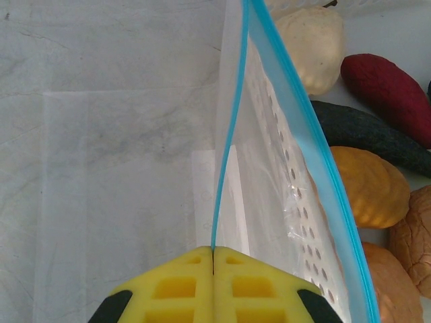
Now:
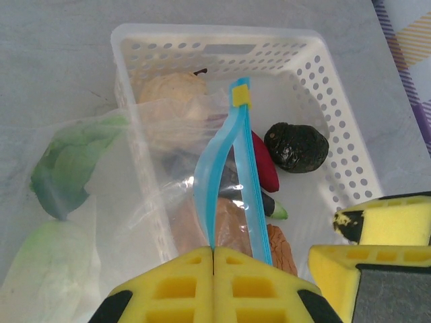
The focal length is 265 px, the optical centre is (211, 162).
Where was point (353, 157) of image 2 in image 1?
out of view
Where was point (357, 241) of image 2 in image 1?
out of view
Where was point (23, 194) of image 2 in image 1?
[160, 147]
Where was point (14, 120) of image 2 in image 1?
[150, 80]
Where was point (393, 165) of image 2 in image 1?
out of view
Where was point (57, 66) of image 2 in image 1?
[182, 26]
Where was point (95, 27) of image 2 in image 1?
out of view
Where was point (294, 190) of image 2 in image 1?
out of view
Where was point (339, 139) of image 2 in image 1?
out of view
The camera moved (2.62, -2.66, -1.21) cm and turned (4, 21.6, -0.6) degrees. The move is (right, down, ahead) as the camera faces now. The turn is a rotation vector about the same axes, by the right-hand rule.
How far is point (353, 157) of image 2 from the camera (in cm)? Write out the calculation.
In image 1: out of view, so can't triangulate
Depth ≈ 33.0 cm
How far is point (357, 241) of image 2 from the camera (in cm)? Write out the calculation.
In image 1: out of view, so can't triangulate
Depth ≈ 18.7 cm
